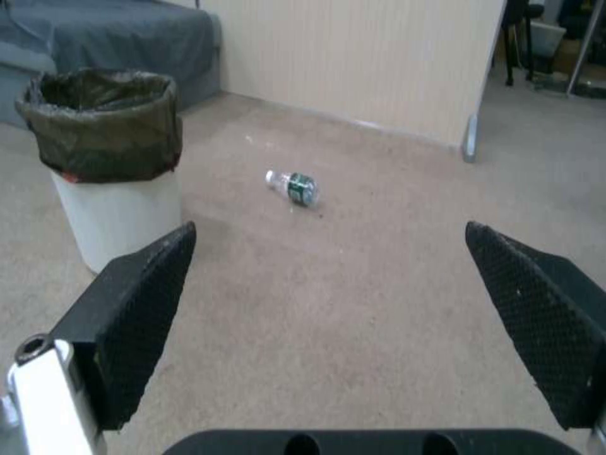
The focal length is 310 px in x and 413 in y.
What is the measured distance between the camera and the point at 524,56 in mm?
3063

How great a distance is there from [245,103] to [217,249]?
1.009 meters

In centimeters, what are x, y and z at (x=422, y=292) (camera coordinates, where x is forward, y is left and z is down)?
(64.8, -25.1, 10.3)

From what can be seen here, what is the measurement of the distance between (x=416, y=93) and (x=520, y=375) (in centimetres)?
107.4

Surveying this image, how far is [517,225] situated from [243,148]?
0.905 metres

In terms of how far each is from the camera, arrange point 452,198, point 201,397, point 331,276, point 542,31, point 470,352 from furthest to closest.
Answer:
point 542,31
point 452,198
point 331,276
point 470,352
point 201,397

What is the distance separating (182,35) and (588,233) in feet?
5.085

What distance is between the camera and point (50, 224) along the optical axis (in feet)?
2.373

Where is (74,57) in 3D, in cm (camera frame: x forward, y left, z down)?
(92.6, 70.0, -38.8)

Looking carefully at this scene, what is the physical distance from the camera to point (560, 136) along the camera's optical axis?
5.346 ft

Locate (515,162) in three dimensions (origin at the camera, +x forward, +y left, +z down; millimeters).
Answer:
(1277, -886, -205)

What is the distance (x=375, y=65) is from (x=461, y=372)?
3.751 feet

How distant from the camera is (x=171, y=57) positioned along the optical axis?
49.98 inches

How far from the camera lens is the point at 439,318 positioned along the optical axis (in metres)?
0.596

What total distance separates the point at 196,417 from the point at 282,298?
0.230m

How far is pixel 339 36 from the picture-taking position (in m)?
1.396

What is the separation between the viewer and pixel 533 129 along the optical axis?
1.686m

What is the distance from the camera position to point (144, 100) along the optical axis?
2.228 ft

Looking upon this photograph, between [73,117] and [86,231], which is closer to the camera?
[73,117]

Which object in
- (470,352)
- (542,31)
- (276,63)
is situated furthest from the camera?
(542,31)

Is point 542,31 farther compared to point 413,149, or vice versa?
point 542,31

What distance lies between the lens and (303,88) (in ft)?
5.100

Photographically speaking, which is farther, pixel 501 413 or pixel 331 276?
pixel 331 276
